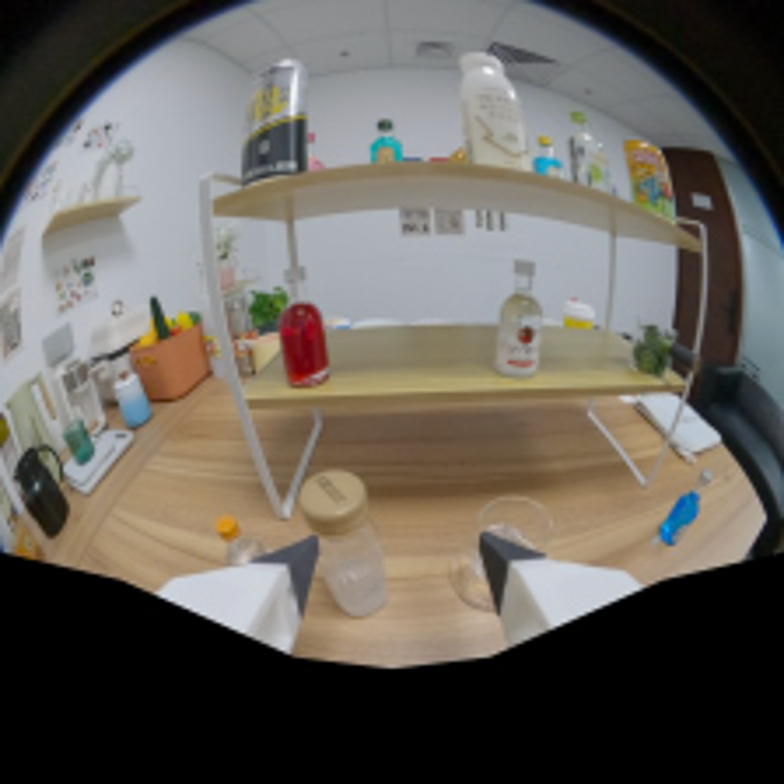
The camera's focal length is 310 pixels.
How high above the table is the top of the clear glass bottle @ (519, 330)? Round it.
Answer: 25 centimetres
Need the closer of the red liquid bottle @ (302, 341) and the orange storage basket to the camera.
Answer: the red liquid bottle
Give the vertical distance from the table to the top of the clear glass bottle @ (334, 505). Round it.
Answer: 15 centimetres
